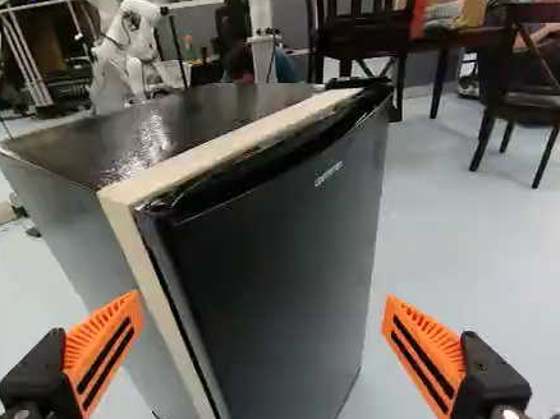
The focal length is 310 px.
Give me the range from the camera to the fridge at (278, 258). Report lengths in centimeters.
33.6 cm
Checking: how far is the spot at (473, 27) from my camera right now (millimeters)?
2160 mm
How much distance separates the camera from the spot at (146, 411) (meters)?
0.811 m
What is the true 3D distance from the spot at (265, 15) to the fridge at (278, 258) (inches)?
68.7 in
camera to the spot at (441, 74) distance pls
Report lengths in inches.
114.0 in
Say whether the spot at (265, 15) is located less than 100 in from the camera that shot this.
Yes
